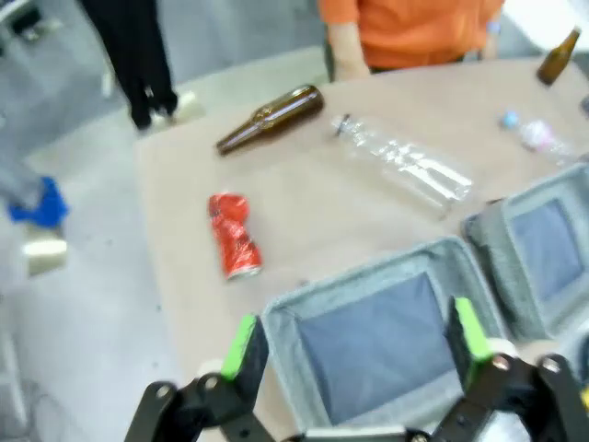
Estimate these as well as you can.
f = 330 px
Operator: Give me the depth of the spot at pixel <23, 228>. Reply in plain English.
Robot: Roughly 1.40 m.
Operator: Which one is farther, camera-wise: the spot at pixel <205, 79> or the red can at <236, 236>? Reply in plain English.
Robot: Farther: the spot at pixel <205, 79>
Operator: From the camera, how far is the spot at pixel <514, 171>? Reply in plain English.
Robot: About 0.54 m.
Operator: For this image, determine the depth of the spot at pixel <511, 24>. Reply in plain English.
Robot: Looks like 0.74 m.
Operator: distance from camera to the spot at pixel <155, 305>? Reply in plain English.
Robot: Maybe 1.30 m.
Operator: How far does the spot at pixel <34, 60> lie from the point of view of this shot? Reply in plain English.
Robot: The depth is 1.84 m.
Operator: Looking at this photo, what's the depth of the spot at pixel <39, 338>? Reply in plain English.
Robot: I'd estimate 1.21 m.
